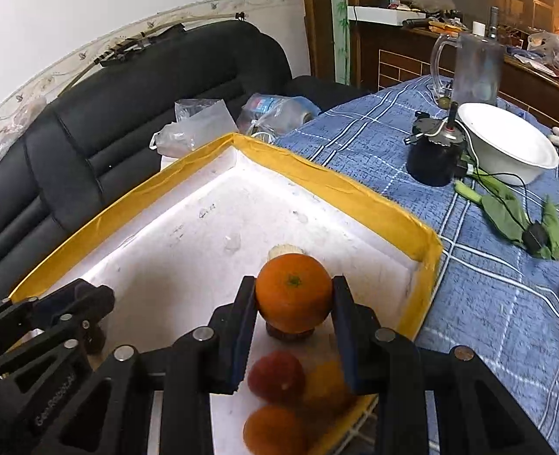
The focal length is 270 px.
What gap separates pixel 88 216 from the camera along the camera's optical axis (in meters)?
0.654

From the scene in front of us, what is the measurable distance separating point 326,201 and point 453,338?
0.142 metres

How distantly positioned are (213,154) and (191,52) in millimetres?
737

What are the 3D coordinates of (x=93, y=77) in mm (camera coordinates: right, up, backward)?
(-597, 461, -591)

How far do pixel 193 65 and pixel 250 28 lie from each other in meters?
0.272

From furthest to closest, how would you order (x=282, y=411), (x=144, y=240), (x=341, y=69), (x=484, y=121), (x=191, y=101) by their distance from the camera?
1. (x=341, y=69)
2. (x=191, y=101)
3. (x=484, y=121)
4. (x=144, y=240)
5. (x=282, y=411)

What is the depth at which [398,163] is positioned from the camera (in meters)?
0.260

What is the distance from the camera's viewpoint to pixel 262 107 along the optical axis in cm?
72.7

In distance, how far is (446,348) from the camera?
0.136 meters

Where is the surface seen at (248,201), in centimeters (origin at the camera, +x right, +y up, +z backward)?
(-2.7, 2.3, -23.5)

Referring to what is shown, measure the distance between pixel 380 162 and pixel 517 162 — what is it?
0.152m

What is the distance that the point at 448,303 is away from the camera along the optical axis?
6.15 inches

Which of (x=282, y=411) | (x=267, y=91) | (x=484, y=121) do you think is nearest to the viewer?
(x=282, y=411)

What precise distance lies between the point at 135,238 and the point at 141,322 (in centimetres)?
8.1

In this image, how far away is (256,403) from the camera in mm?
131

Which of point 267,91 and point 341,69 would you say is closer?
point 267,91

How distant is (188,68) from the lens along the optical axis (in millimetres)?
734

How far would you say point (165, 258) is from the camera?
0.664ft

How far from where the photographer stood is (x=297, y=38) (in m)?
1.111

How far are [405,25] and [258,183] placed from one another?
2.529 feet

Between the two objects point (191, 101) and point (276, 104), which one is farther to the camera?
point (276, 104)

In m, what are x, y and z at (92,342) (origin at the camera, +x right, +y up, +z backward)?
(-0.135, -0.083, -0.144)
